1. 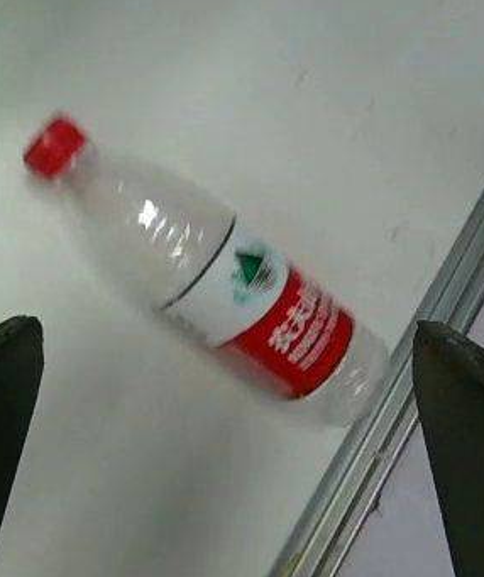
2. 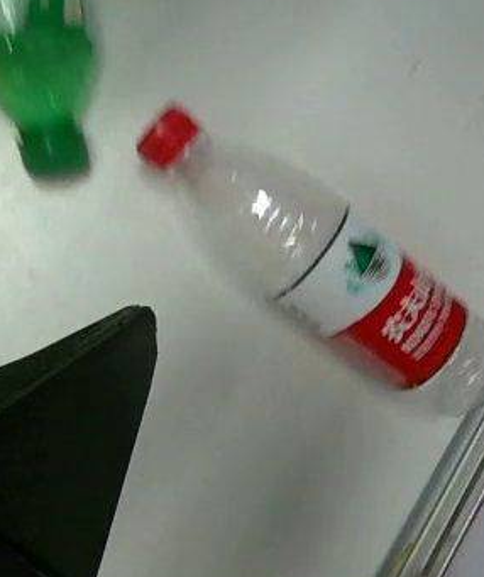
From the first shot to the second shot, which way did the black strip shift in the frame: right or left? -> Right
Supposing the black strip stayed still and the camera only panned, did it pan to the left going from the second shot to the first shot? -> No
